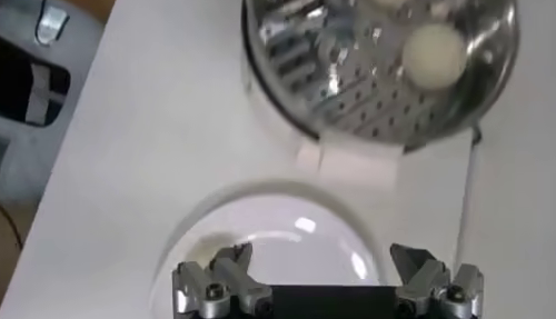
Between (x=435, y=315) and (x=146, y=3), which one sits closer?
(x=435, y=315)

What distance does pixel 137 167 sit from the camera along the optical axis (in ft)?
1.69

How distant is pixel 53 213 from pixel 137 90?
0.641ft

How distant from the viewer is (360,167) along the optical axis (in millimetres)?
355

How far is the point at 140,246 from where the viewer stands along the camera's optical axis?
497 millimetres

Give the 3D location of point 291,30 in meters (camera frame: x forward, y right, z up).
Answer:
(0.416, 0.017, 0.147)

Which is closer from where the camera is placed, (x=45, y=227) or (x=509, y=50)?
(x=509, y=50)

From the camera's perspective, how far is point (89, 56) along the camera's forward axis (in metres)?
1.06

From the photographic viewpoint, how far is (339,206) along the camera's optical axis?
21.27 inches

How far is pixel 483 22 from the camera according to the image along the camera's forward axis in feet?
1.29

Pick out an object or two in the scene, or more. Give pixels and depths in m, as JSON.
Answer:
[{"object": "plate", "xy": [268, 240], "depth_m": 0.512}, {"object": "steamer", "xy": [380, 46], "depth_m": 0.429}]

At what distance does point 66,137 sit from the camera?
50.8 cm

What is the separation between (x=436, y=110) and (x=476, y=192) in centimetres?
23.1

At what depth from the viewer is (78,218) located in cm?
49.3

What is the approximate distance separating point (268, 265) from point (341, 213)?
0.13 m

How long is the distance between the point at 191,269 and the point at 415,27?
0.40 meters

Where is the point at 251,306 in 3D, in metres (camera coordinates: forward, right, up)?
(0.148, -0.010, -0.060)

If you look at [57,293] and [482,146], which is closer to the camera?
[57,293]
